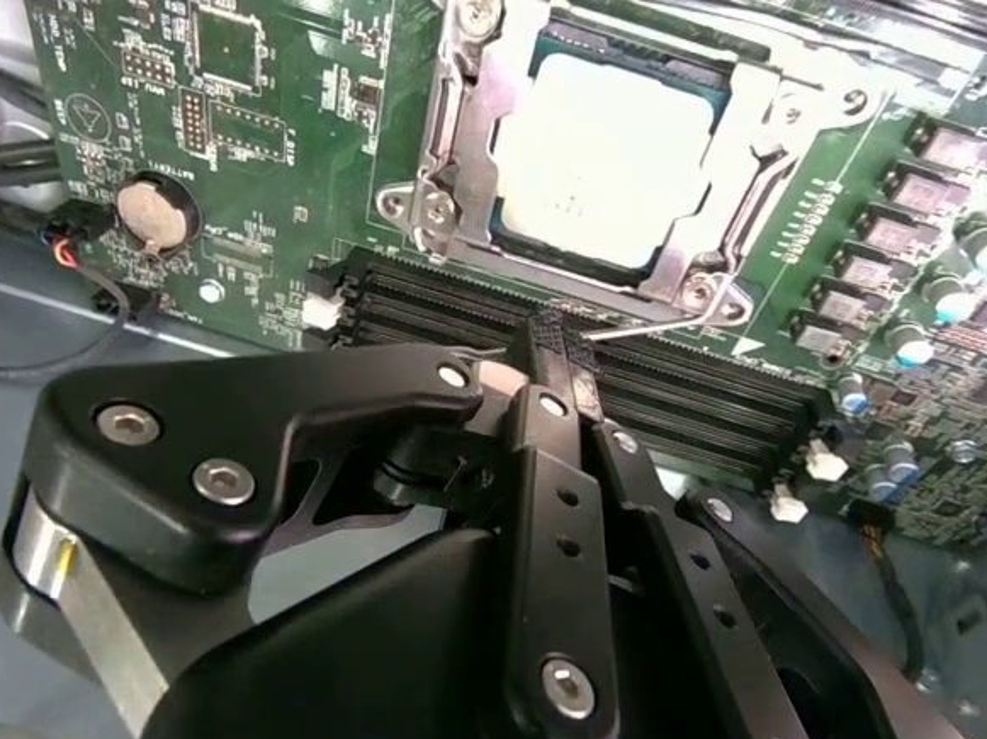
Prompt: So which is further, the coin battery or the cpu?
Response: Of the coin battery and the cpu, the one with the larger depth is the coin battery.

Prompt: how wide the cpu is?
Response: The span of the cpu from edge to edge is 48 millimeters.

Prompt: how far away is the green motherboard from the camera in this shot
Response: In camera coordinates, the green motherboard has a depth of 167 millimeters.

